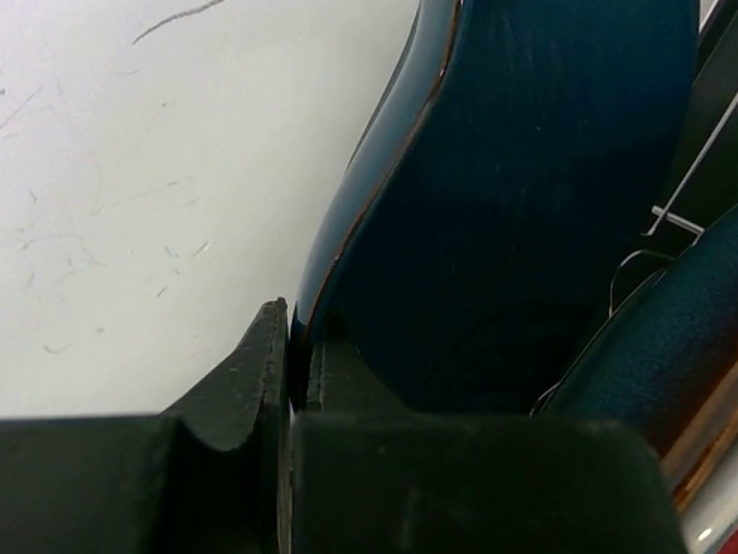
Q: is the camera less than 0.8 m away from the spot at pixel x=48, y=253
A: Yes
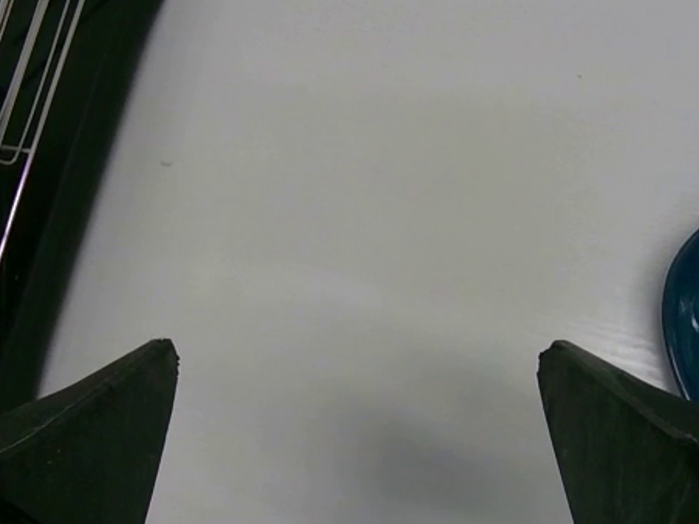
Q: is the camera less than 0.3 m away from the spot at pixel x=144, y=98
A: No
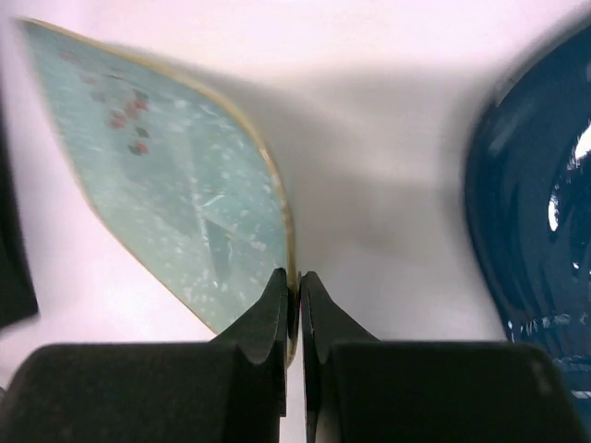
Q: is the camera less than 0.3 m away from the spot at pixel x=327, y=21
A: Yes
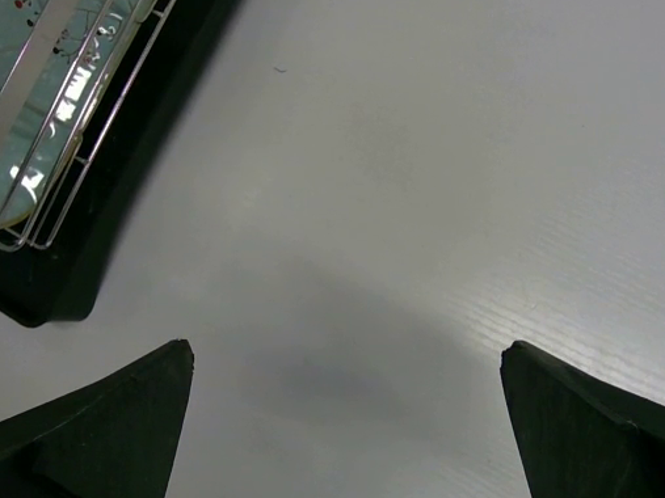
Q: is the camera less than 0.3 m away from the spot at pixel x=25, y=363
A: No
